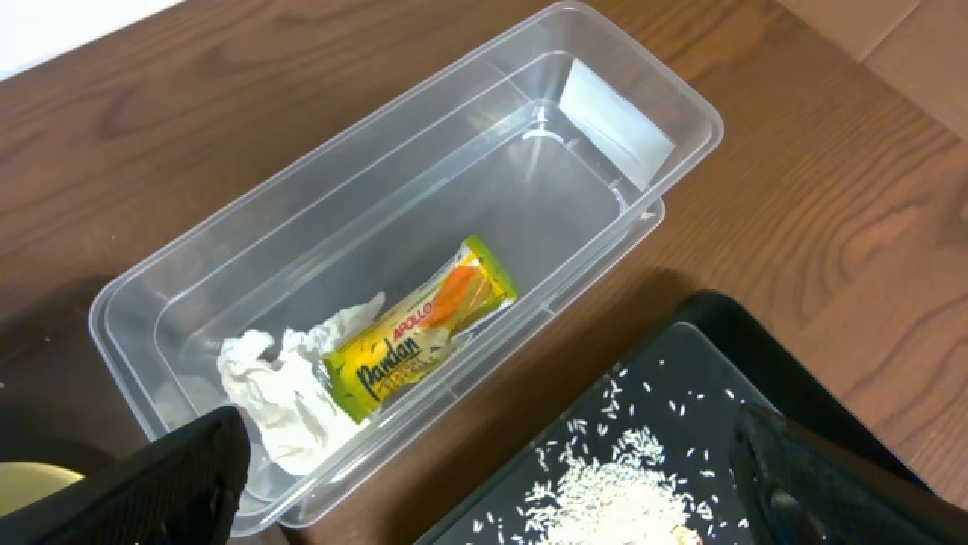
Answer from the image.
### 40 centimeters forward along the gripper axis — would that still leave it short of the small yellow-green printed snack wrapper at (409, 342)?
No.

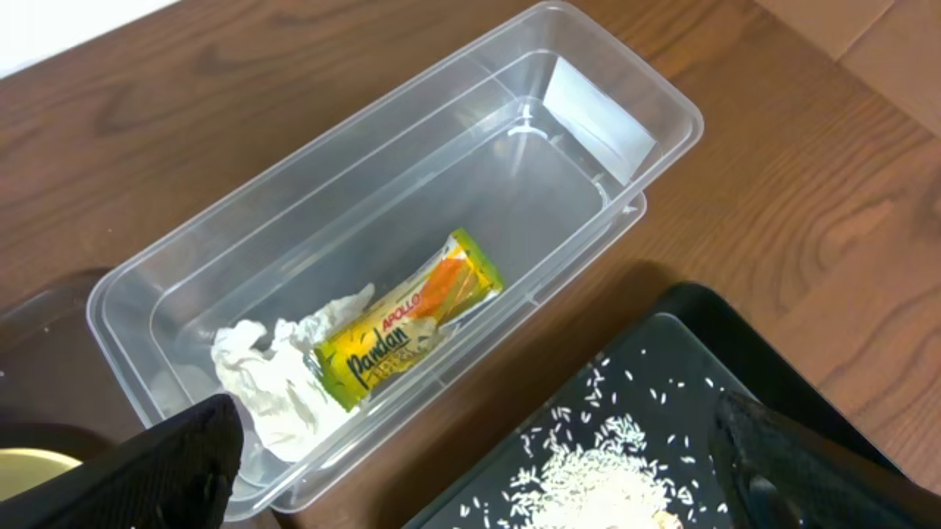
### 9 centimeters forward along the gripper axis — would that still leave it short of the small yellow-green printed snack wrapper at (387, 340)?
Yes.

